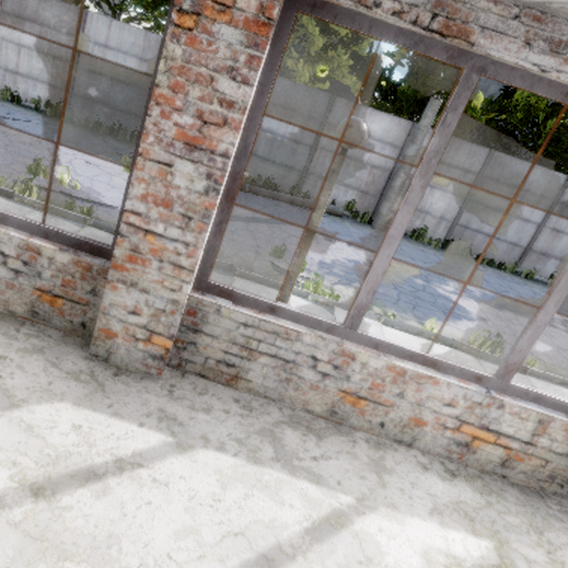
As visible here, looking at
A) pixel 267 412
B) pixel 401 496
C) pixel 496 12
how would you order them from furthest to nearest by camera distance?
pixel 267 412, pixel 401 496, pixel 496 12

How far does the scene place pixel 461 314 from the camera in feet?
40.1

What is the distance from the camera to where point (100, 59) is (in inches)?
636

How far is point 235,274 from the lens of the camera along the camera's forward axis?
9.28m

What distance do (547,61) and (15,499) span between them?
3.97 meters

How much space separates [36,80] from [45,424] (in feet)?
57.5

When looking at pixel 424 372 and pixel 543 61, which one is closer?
pixel 543 61

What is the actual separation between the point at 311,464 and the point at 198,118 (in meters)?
2.54

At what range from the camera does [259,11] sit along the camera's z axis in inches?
109

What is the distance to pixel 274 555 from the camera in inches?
110

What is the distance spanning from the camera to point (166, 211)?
3224mm

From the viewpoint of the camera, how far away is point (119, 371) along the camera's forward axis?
366 centimetres

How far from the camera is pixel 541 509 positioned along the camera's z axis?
13.8 ft

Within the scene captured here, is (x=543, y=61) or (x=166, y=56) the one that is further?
(x=543, y=61)

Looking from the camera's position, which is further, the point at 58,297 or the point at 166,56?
the point at 58,297

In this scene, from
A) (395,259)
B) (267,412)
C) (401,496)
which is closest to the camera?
(401,496)

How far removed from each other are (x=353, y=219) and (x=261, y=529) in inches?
614

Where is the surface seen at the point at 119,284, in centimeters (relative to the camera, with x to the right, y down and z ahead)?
(-123, -1, 343)

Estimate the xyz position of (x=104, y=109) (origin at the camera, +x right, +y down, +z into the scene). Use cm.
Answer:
(-666, -646, 1681)

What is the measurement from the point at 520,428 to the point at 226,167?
3136mm

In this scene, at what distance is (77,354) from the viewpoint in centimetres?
363

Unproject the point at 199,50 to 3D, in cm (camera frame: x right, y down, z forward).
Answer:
(-53, -143, 284)

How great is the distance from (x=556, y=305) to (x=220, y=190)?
104 inches
